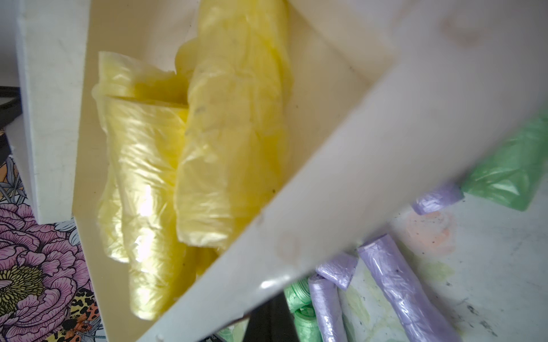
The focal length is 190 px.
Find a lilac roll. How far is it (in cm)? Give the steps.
Pixel: (427, 327)
Edges: (392, 306), (421, 286)
Size in the image = √((421 - 392)² + (306 - 286)²) = 35 px
Actual size ≈ 3.3 cm
Depth = focal length · actual size / size in the image = 190 · 3.3 / 35 = 17.9 cm
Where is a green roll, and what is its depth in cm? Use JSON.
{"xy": [297, 292], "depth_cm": 26.0}
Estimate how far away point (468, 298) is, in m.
0.179
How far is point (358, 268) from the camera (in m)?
0.239
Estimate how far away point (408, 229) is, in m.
0.205
